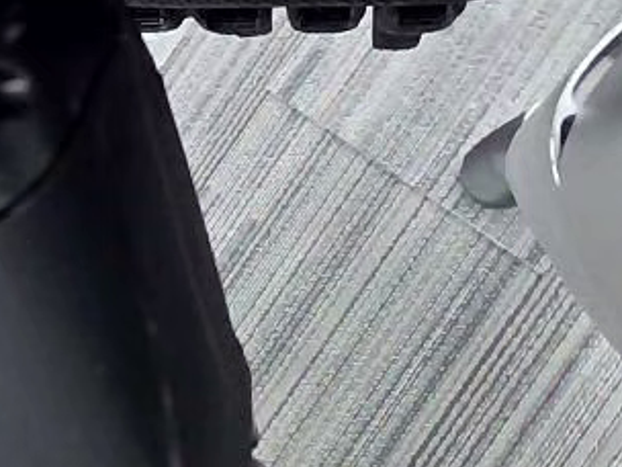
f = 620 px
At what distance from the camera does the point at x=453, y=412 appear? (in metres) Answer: approximately 0.522 metres
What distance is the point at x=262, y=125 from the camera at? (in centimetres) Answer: approximately 55.3 centimetres
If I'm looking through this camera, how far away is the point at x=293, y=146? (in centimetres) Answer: approximately 54.7 centimetres
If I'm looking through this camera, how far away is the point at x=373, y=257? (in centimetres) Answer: approximately 53.5 centimetres
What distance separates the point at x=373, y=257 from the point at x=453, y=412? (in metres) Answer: approximately 0.133 metres
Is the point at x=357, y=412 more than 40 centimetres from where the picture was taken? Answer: yes
